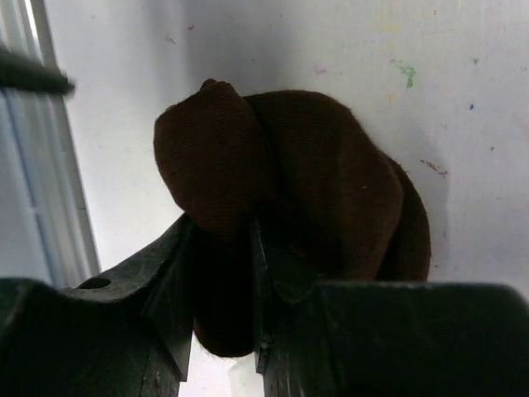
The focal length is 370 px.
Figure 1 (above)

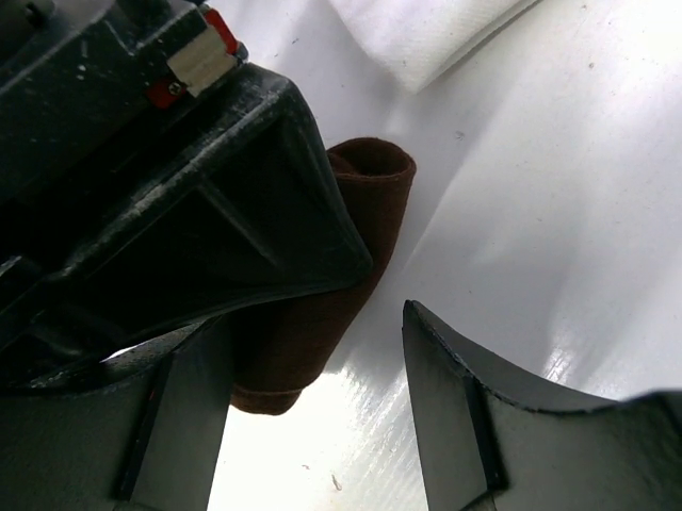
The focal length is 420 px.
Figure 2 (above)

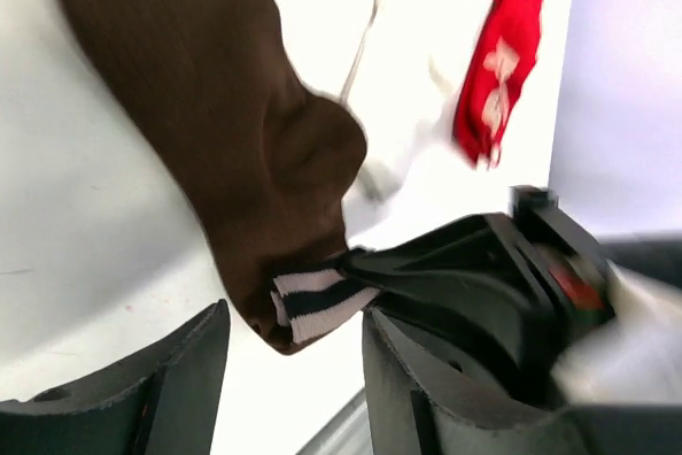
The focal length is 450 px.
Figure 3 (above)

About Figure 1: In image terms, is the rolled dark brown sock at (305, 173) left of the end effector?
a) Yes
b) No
b) No
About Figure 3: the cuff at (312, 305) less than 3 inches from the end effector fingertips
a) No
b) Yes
b) Yes
